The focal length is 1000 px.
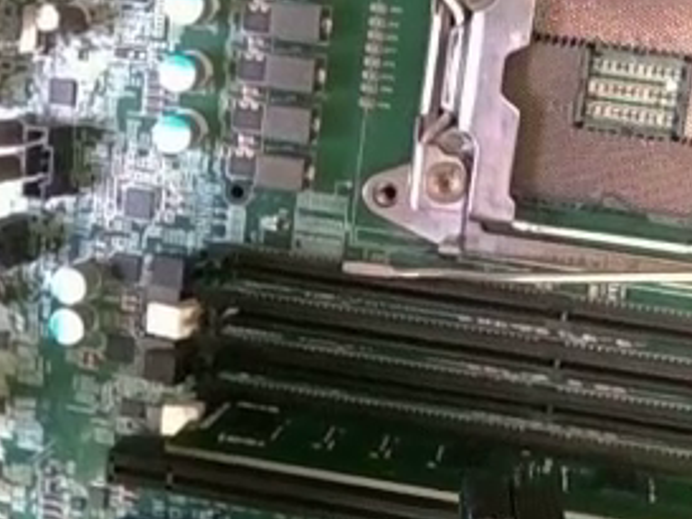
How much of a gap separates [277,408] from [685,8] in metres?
0.12

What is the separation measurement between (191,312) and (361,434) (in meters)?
0.04

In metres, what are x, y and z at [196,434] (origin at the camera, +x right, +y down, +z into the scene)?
(-0.029, 0.034, 0.200)

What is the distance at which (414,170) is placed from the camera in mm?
202

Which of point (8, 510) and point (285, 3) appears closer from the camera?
point (285, 3)

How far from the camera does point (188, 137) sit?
0.21 meters

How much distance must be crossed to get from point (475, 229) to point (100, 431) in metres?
0.10

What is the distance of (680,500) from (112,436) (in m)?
0.13

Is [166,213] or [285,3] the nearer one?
[285,3]

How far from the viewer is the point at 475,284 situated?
0.21 metres

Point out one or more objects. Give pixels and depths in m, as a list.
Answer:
- ram (655, 497): 0.200 m
- empty processor socket (640, 94): 0.195 m

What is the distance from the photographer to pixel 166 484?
0.22m

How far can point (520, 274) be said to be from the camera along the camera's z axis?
20.3 cm

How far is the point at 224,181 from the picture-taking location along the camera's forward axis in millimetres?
217

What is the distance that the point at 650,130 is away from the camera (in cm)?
19.5

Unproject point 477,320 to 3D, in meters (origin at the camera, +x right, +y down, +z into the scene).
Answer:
(0.028, 0.013, 0.209)

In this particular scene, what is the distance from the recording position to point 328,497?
0.22 m

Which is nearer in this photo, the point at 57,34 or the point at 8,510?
the point at 57,34
